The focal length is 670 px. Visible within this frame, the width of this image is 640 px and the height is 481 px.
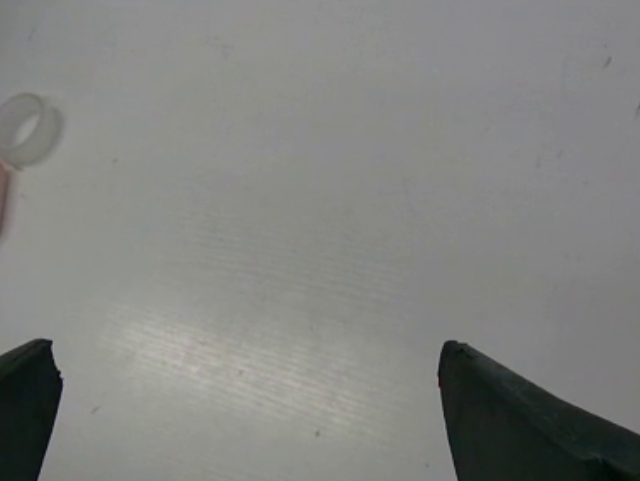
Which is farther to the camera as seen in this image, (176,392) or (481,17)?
(481,17)

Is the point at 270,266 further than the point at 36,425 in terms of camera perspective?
Yes

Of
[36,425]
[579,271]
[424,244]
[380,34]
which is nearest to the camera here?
[36,425]

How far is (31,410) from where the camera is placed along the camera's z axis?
128 millimetres

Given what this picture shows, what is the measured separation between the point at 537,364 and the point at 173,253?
0.768 ft

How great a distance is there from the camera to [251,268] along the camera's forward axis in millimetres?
421

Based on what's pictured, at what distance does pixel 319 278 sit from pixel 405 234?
5.8 centimetres

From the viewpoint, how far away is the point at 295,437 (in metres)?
0.38

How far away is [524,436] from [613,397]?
282 millimetres

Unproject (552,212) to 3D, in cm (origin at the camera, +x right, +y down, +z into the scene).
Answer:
(13.3, -1.6, 39.2)

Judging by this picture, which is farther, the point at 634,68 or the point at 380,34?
the point at 380,34

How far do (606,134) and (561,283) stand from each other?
0.10 meters

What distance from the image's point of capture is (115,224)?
455 millimetres

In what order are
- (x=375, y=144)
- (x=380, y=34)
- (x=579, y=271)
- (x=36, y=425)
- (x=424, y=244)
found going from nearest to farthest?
(x=36, y=425) → (x=579, y=271) → (x=424, y=244) → (x=375, y=144) → (x=380, y=34)

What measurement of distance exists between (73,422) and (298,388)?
0.492ft

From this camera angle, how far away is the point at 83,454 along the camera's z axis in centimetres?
40.1

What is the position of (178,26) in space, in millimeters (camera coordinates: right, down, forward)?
(-108, -163, 506)

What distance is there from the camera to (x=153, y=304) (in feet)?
1.40

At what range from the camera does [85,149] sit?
1.590ft

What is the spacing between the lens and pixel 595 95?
41.2cm

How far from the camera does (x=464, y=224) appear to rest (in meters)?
0.40

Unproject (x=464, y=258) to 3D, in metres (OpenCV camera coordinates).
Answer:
(0.084, 0.011, 0.394)

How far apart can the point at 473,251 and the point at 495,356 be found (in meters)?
0.06
